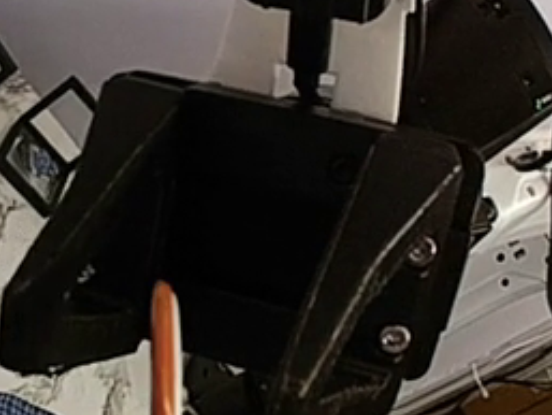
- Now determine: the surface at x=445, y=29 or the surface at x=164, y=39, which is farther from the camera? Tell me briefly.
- The surface at x=164, y=39 is the farther one.
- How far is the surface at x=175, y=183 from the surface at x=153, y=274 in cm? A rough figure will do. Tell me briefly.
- Close to 2 centimetres.
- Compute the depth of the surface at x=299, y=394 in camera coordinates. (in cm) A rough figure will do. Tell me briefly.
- The depth is 11 centimetres.
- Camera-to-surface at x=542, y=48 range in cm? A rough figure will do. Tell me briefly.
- Around 23 centimetres.
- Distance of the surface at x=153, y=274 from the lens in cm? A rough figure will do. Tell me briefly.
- 18 centimetres, roughly.
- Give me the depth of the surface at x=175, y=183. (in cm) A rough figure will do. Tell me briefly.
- The surface at x=175, y=183 sits about 18 centimetres away.
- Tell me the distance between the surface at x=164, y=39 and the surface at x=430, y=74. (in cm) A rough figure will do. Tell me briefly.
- Roughly 50 centimetres.
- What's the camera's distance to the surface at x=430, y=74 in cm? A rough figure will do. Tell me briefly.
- Roughly 24 centimetres.
